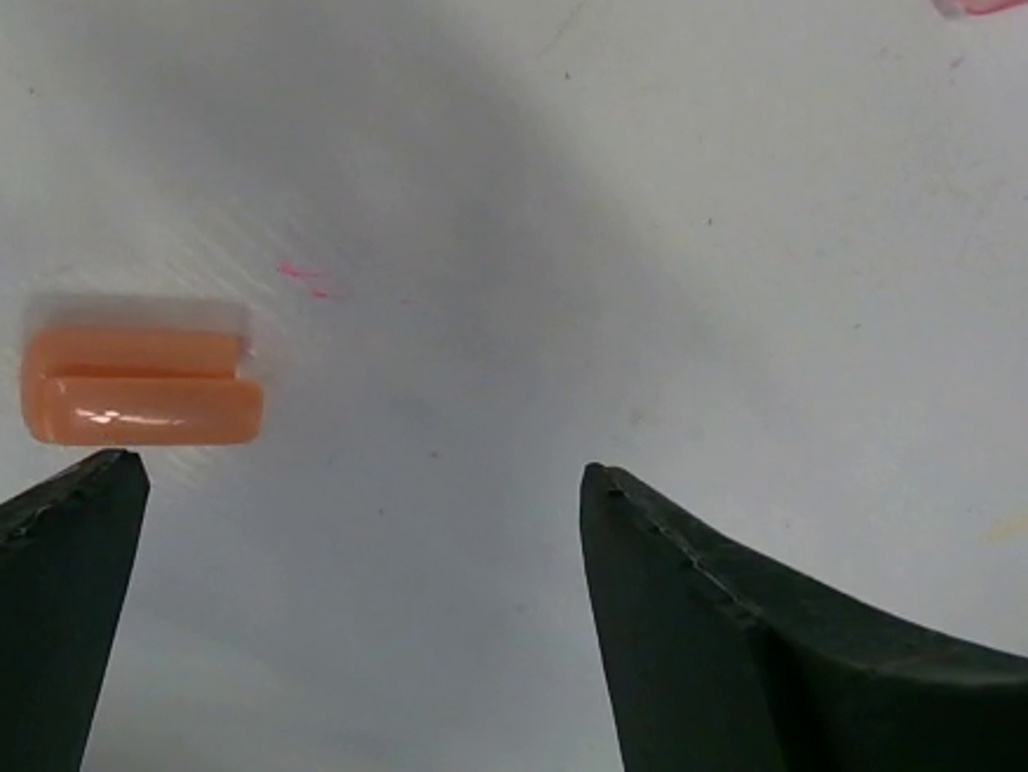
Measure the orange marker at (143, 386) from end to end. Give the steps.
Physical span ≈ 4.5 cm
Endpoints: (22, 386), (257, 386)
Span in pixels = 257 - 22 = 235 px
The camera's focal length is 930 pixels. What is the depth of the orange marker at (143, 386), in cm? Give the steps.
Distance from the camera = focal length · physical span / span in pixels = 930 · 4.5 / 235 = 17.8 cm
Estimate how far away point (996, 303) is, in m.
0.24
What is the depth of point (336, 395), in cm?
20.5
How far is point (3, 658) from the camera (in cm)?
10.0
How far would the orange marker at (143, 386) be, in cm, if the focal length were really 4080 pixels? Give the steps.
Distance from the camera = focal length · physical span / span in pixels = 4080 · 4.5 / 235 = 78.1 cm
